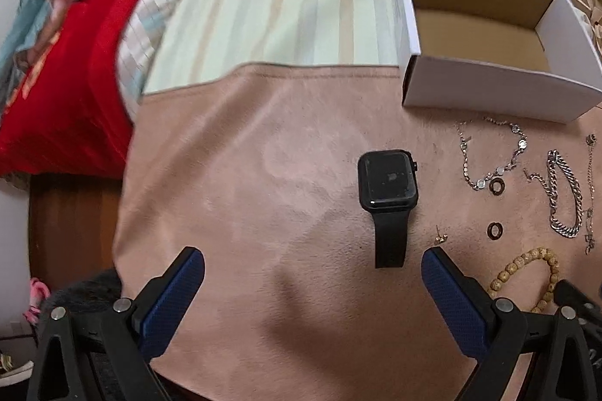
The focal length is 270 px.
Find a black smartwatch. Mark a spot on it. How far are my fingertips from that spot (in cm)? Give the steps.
Where the fingertips would meet: pixel (311, 240), depth: about 13.1 cm
Black smartwatch: pixel (387, 183), depth: about 14.4 cm
Forward = object depth - fingertip depth = 14.4 - 13.1 = 1.3 cm
Right of the fingertips: about 4.3 cm
Down from the fingertips: about -2.8 cm
Total distance = sqrt(forward^2 + right^2 + down^2) = sqrt(1.3^2 + 4.3^2 + (-2.8)^2) = 5.3 cm
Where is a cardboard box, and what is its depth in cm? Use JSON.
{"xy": [488, 36], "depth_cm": 19.4}
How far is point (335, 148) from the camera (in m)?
0.202
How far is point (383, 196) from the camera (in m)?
0.141
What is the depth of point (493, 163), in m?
0.174
